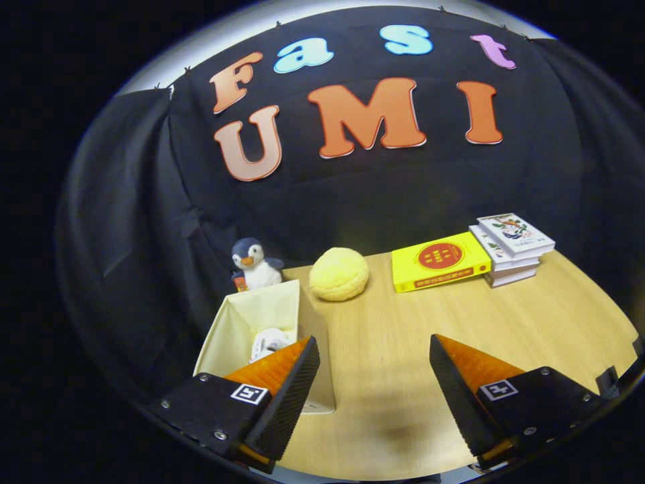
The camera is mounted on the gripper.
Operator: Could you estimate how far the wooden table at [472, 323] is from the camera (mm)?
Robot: The wooden table at [472, 323] sits about 368 mm away.
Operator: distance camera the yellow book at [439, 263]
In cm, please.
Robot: 52.5 cm.
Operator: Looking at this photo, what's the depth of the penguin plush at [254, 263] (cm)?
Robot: It's 66.4 cm away.
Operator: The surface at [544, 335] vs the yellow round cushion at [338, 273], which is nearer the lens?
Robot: Pretty sure it's the surface at [544, 335].
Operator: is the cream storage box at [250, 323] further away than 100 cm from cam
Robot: no
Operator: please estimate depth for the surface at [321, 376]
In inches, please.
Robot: 12.7 in from the camera.
